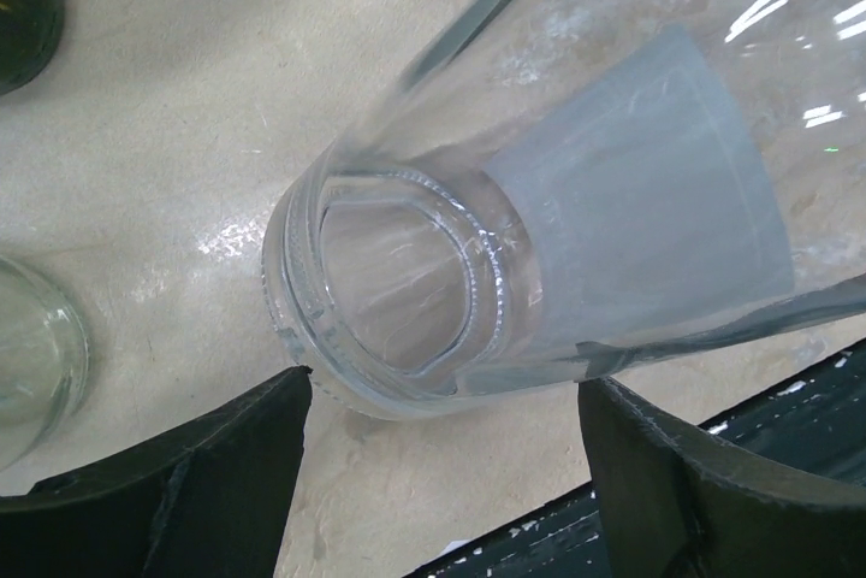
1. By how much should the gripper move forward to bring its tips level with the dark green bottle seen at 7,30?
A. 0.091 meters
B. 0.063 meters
A
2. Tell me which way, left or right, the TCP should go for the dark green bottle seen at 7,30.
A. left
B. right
A
